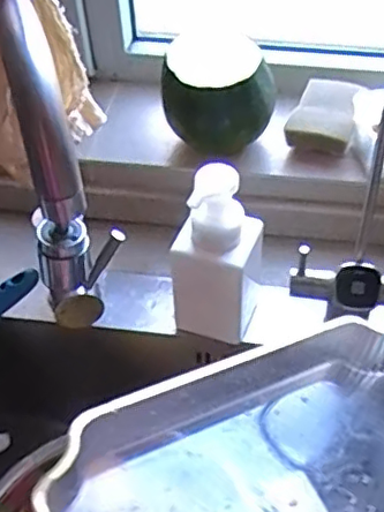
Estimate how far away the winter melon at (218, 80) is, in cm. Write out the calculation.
Endpoints: (217, 22), (217, 155)
Real size: about 13.6 cm
Apparent size = 155 - 22 = 133 px
Focal length: about 680 px
Depth = focal length * real size / apparent size = 680 * 13.6 / 133 = 69.5 cm
